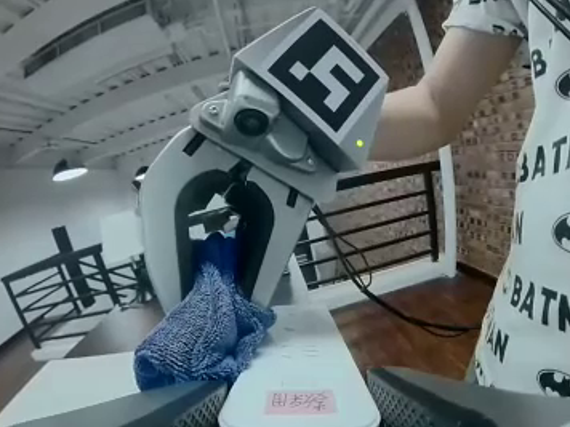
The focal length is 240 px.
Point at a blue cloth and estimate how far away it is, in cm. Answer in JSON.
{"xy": [208, 338], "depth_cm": 9.3}
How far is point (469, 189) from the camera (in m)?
1.603
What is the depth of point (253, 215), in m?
0.148
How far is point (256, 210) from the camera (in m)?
0.143
